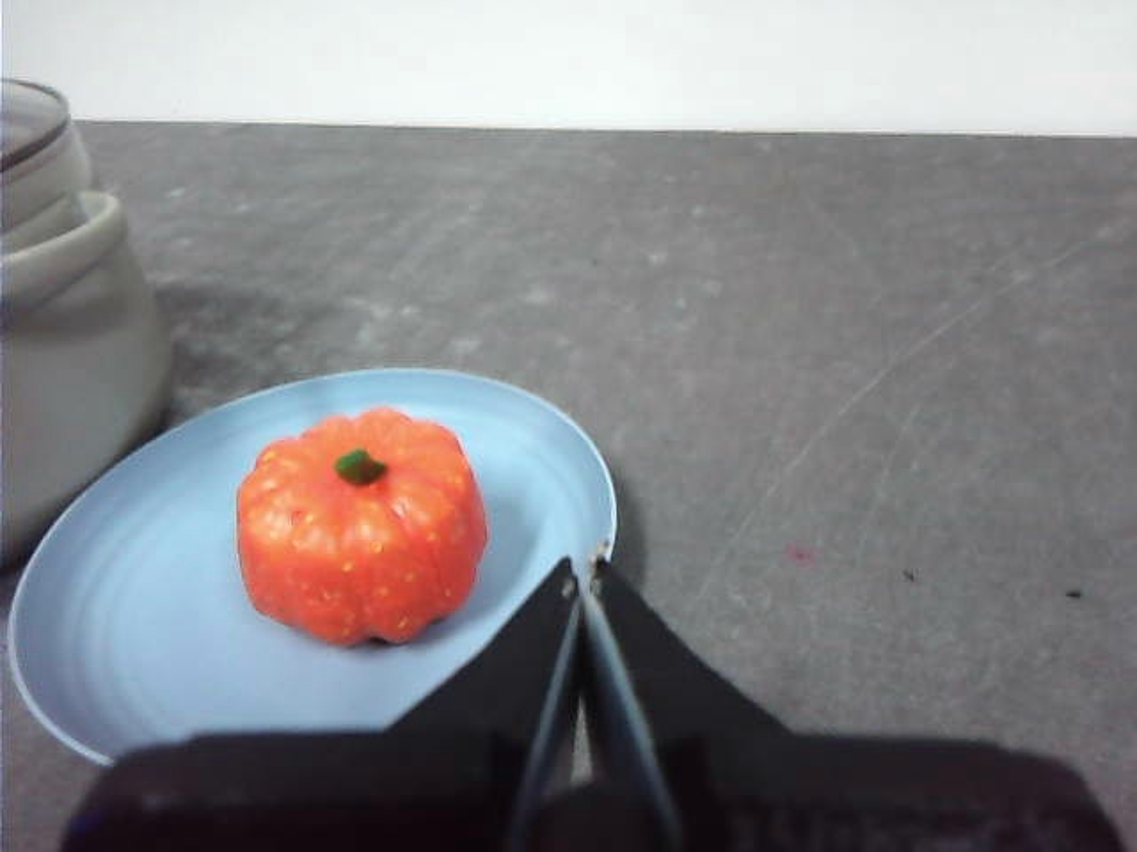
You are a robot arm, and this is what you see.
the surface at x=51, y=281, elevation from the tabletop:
0.11 metres
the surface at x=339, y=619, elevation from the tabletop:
0.03 metres
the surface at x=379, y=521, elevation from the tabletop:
0.05 metres
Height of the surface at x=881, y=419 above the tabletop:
0.00 metres
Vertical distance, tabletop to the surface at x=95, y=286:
0.10 metres
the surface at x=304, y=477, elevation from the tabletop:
0.06 metres
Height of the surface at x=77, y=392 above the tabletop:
0.06 metres
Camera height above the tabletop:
0.21 metres
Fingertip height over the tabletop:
0.12 metres
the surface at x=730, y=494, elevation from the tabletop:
0.00 metres
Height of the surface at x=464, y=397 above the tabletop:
0.02 metres
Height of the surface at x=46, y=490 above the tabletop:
0.04 metres
